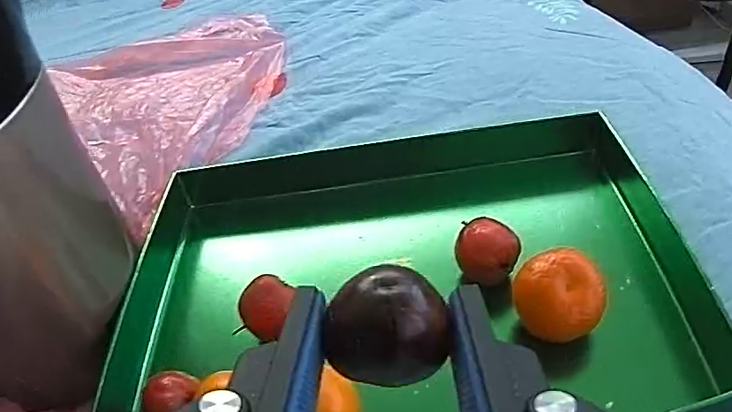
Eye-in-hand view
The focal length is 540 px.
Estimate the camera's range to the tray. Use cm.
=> It's 27.6 cm away.
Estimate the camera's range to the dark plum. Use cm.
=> It's 10.2 cm away.
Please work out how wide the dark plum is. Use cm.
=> My estimate is 2.6 cm.
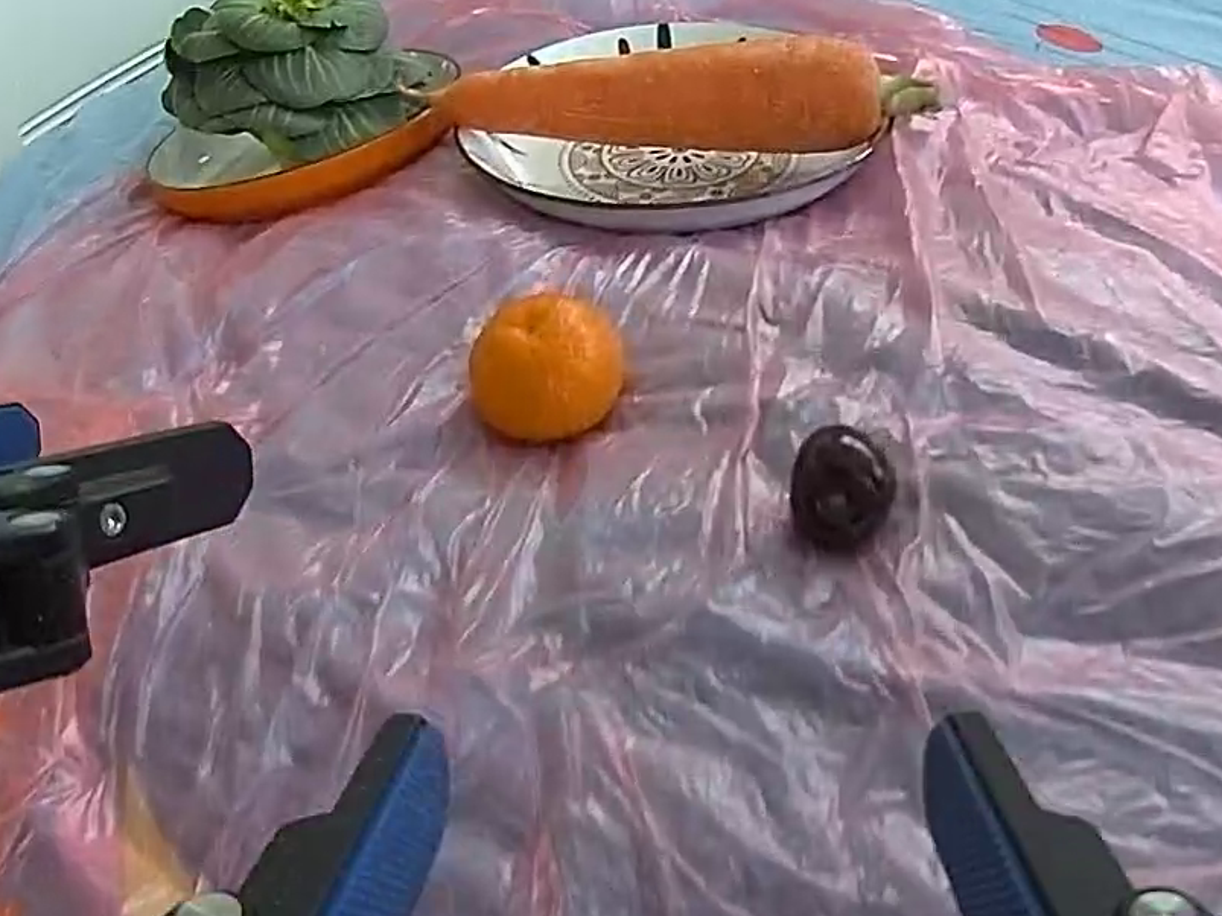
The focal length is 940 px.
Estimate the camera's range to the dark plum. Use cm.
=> It's 22.0 cm away.
